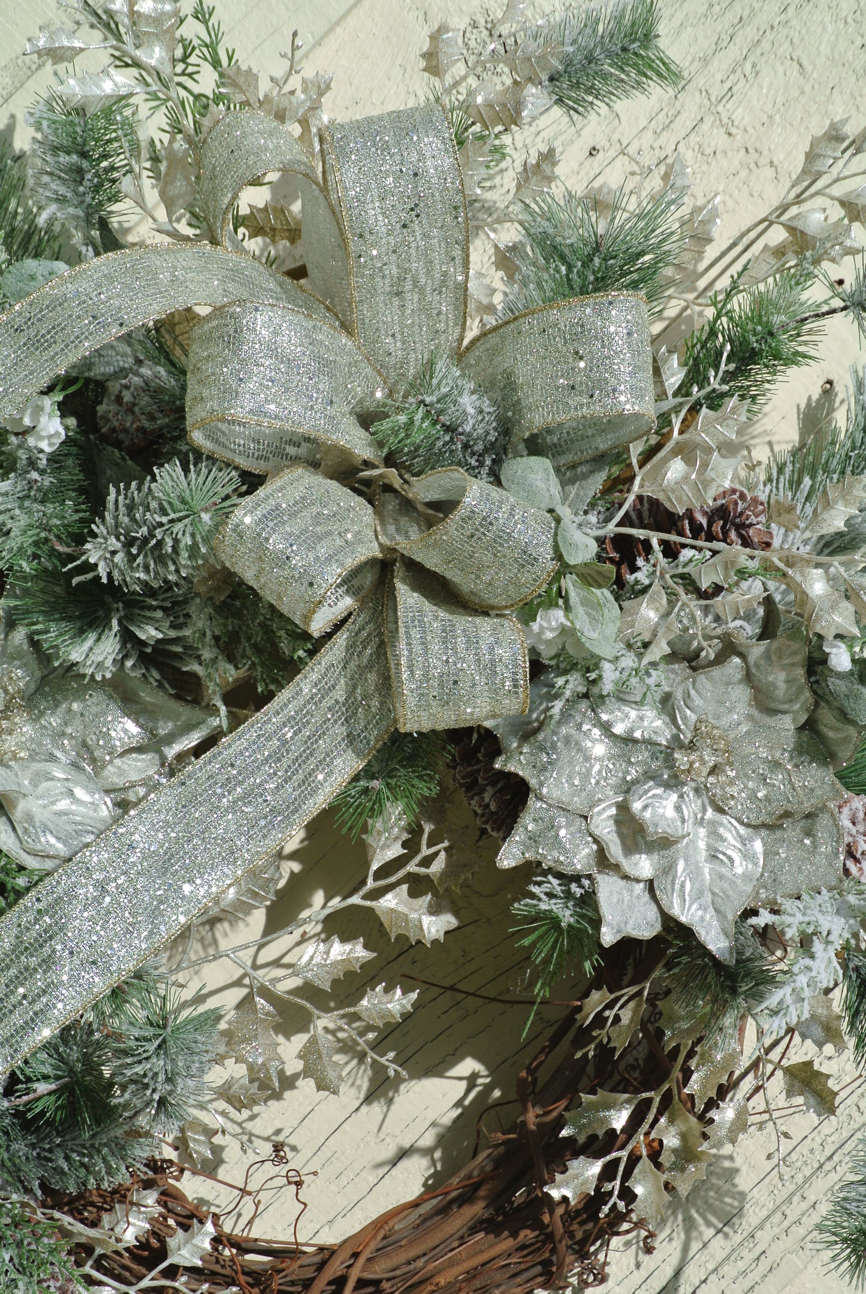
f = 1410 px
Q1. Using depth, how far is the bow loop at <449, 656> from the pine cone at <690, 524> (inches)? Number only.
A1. 7.2

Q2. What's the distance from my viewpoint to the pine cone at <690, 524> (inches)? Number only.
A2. 32.6

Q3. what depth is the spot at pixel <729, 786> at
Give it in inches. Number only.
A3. 31.9

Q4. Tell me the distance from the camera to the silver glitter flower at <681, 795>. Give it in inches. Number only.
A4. 31.6

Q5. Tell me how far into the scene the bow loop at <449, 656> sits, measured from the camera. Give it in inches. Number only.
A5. 29.3

